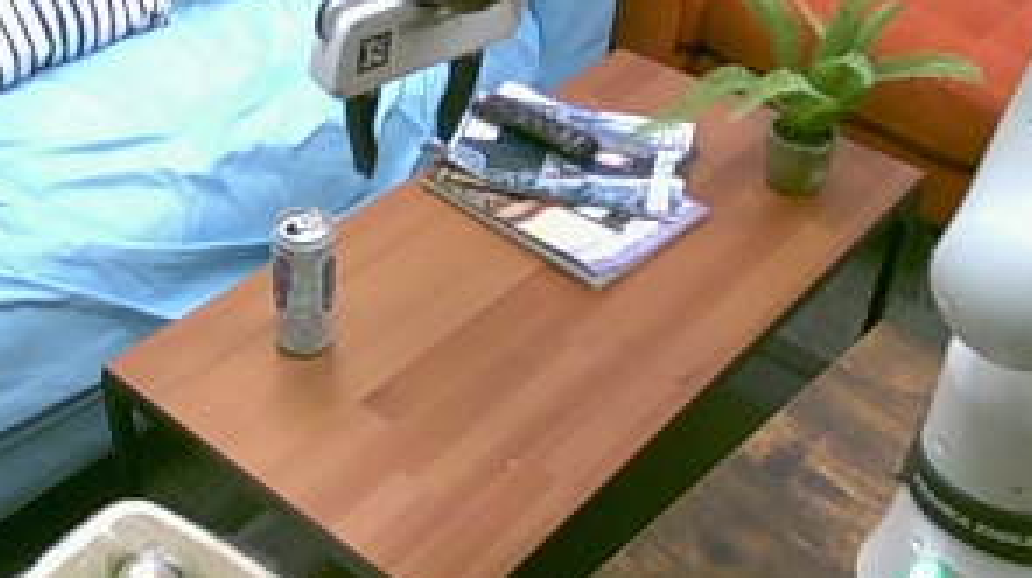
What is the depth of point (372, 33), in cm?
105.5
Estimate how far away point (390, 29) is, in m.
1.066
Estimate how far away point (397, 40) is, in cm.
107.4
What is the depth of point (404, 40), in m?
1.079
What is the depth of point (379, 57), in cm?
107.1
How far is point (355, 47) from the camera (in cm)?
104.7
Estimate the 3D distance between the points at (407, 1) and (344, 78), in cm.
7.6
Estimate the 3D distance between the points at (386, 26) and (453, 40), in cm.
7.7
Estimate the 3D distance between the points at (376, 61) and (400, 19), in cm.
3.7
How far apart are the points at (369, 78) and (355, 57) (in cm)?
2.8
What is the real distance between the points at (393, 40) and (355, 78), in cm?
4.3
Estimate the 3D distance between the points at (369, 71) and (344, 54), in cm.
3.5
